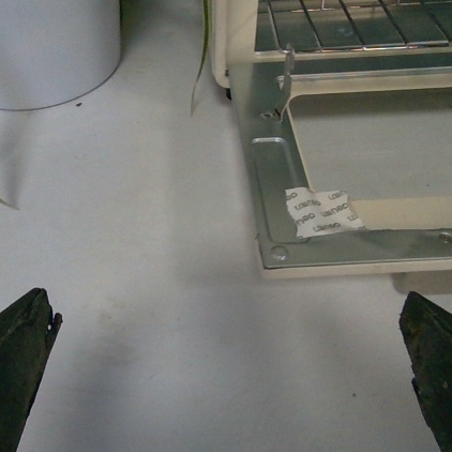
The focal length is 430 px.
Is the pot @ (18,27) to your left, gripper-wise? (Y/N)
Y
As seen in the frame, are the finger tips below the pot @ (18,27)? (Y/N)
Y
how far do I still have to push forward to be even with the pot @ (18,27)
224 mm
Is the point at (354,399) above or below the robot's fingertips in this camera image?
below
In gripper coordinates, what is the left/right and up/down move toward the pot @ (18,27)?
112 mm to the left and 44 mm up
